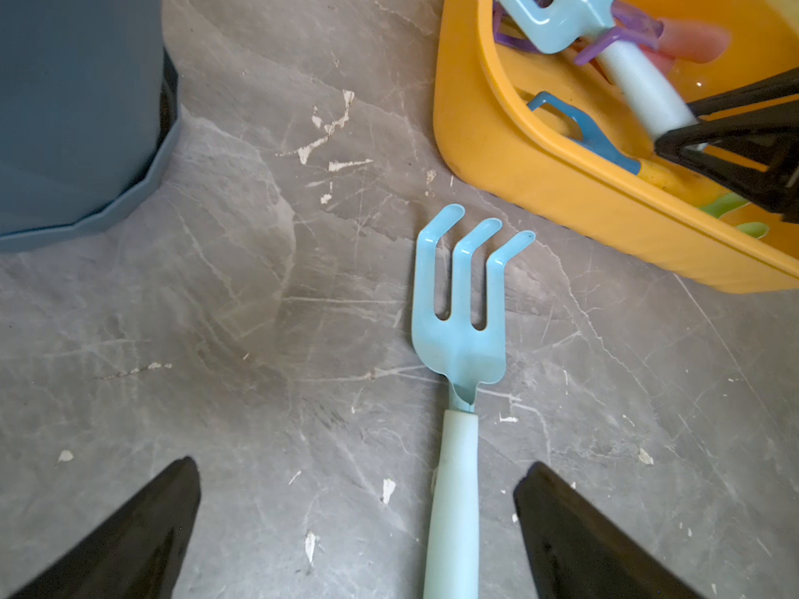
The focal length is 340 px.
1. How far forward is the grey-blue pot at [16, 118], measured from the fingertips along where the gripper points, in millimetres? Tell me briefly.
20 mm forward.
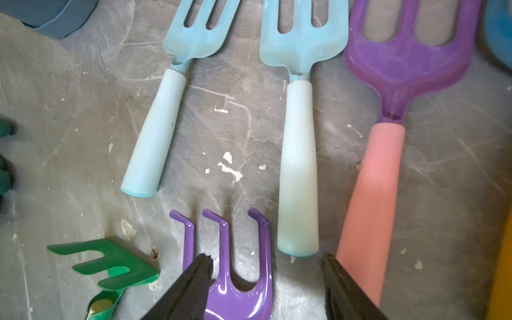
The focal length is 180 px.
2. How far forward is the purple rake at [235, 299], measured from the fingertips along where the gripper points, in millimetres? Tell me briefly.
11 mm forward.
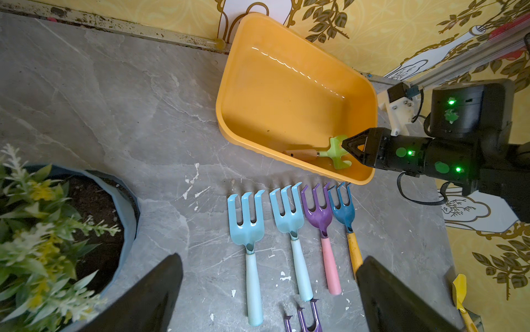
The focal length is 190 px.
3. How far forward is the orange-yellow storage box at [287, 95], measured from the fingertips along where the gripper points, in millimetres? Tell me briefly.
379 mm forward.
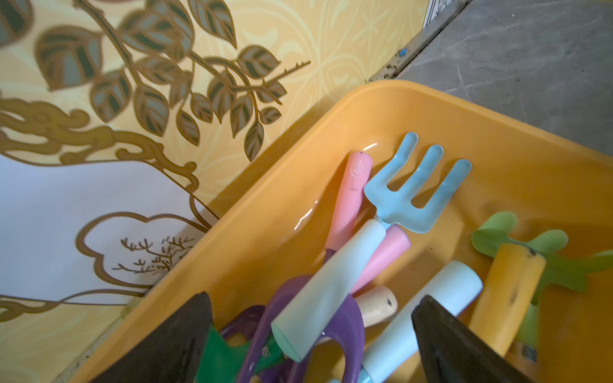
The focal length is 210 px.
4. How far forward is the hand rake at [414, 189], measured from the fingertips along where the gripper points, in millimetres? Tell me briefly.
120 mm forward.
